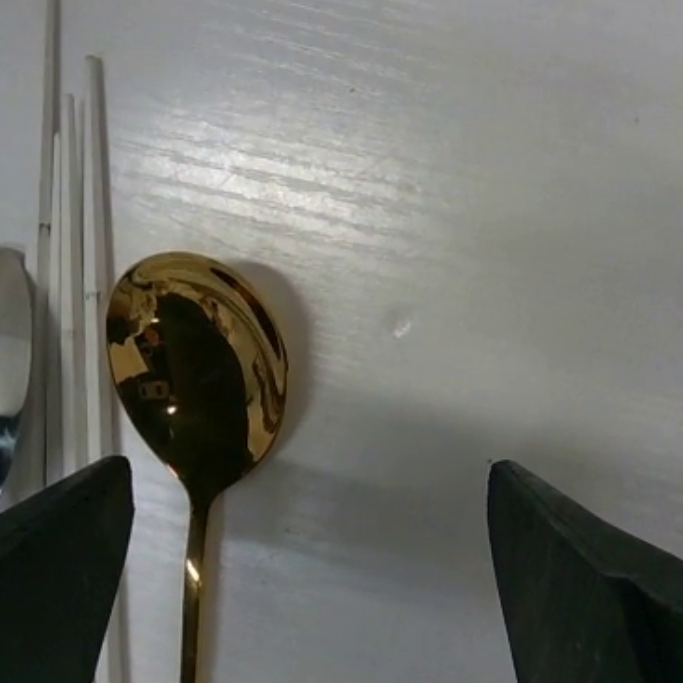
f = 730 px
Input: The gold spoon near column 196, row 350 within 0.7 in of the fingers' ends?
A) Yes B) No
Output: B
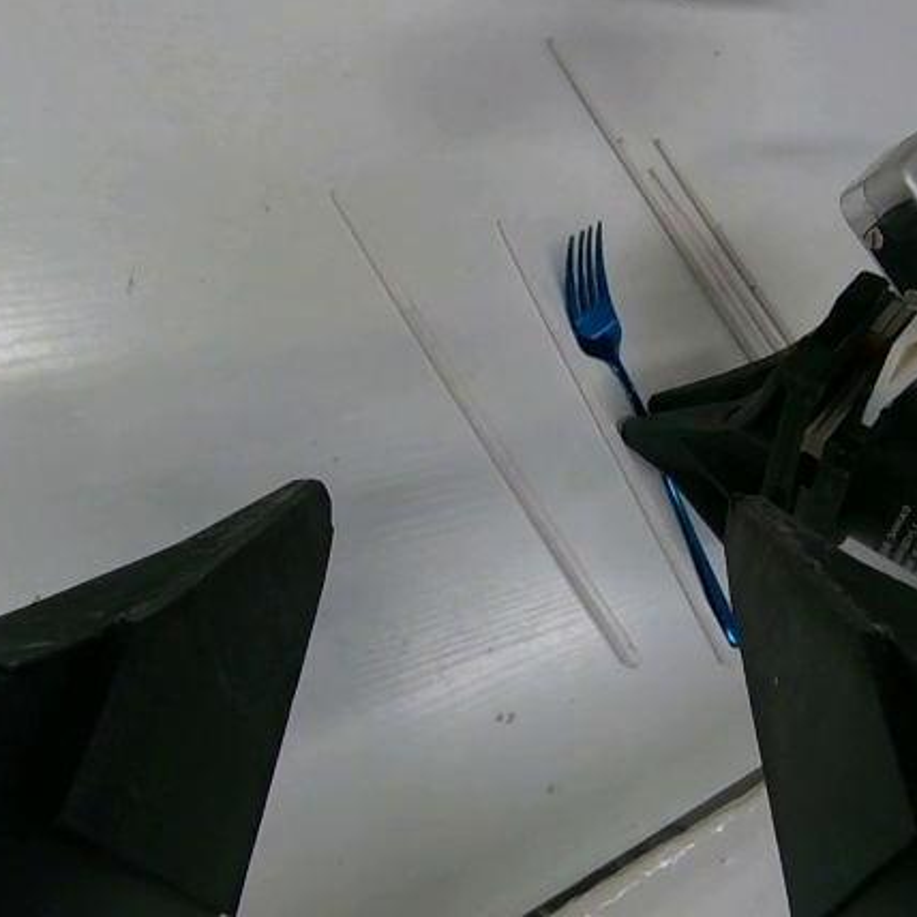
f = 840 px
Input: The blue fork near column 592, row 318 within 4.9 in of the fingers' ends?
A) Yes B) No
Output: B
